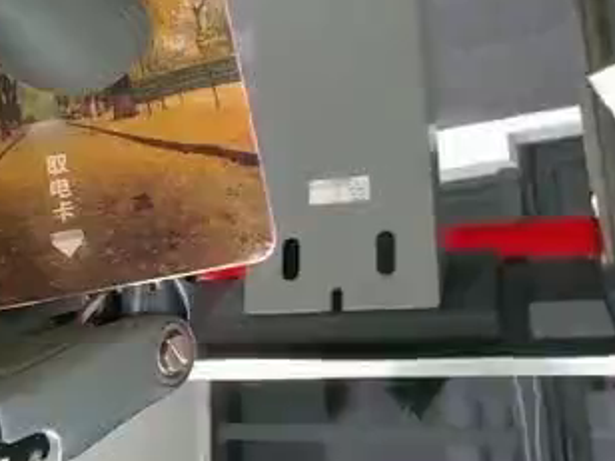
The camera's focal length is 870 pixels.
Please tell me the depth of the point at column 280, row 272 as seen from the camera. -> 95.6 cm.
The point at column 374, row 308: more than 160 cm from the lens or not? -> No.
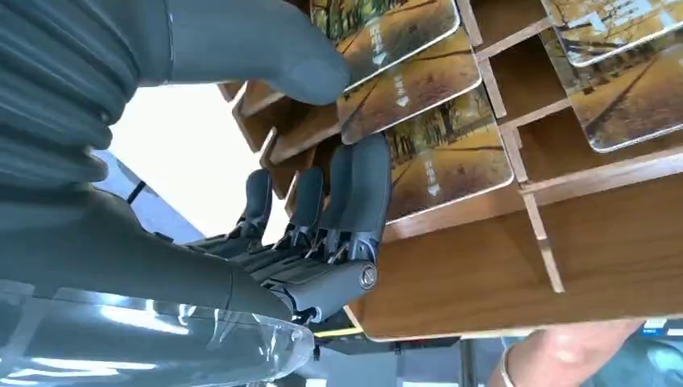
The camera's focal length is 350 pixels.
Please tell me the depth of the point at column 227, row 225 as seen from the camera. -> 37.2 cm.
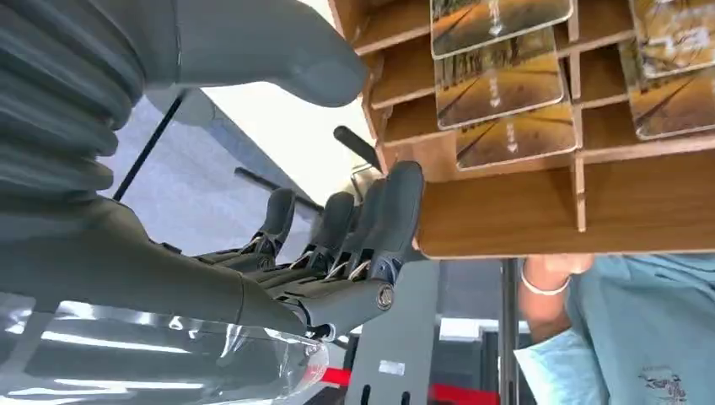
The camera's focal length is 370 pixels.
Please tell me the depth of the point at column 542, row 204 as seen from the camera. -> 23.3 cm.
